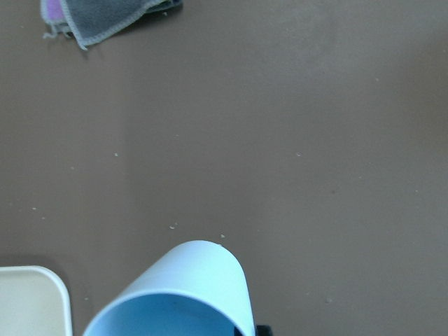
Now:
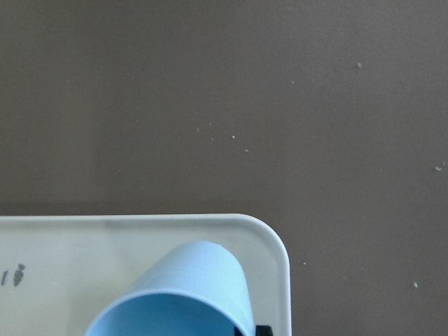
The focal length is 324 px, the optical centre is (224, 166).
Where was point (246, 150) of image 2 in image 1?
[43, 217]
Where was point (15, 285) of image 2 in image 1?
out of view
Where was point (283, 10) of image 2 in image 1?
[64, 115]
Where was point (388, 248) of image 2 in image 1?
hidden
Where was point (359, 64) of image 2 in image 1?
[116, 154]
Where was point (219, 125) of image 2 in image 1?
[24, 200]
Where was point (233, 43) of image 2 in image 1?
[31, 139]
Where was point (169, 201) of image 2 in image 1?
out of view
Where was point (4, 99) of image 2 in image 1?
out of view
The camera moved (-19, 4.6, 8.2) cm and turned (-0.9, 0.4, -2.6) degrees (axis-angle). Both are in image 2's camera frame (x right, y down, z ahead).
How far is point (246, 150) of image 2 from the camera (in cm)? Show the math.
Match in image 1: (43, 217)
Lens distortion: small
Corrected for the turn = (43, 217) rotated by (0.9, -0.4, 2.6) degrees = (38, 204)
Parallax in x = 38 - 246 = -208 px
Pixels from centre = 38 - 224 = -186 px
Depth = (focal length * move right - pixels from centre * move ahead) / parallax = (324 * (-19) - (-186) * 8.2) / (-208) = (-6156 - (-1525.2)) / (-208) = -4630.8 / (-208) = 22.3 cm
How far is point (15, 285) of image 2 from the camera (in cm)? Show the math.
Match in image 1: out of view, so can't triangulate
Depth by eye ~ 23.8 cm
